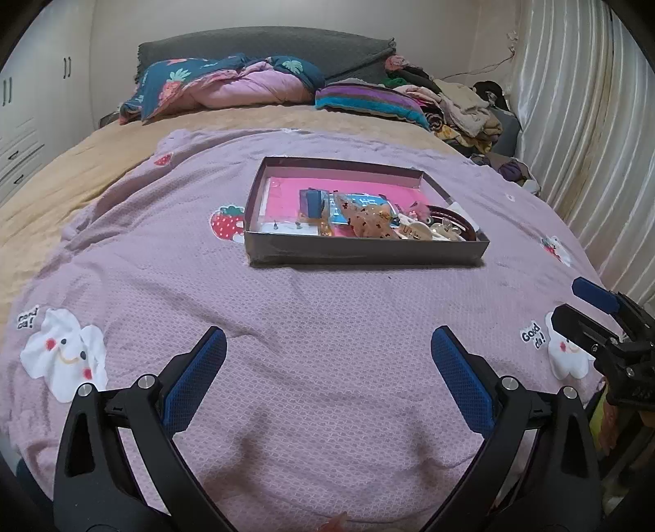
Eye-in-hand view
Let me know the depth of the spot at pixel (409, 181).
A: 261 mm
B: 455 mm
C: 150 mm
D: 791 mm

B: 455 mm

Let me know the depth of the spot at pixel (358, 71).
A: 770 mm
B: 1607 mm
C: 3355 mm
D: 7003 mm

B: 1607 mm

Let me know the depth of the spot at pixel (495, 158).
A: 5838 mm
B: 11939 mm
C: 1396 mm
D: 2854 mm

C: 1396 mm

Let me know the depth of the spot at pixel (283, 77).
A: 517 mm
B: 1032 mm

B: 1032 mm

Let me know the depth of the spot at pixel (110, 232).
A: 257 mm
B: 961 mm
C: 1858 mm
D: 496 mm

A: 257 mm

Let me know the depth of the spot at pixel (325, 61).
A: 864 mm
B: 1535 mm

B: 1535 mm

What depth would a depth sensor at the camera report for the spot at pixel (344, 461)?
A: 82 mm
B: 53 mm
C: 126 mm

C: 126 mm

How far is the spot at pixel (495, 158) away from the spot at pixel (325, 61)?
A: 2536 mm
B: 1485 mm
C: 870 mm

B: 1485 mm

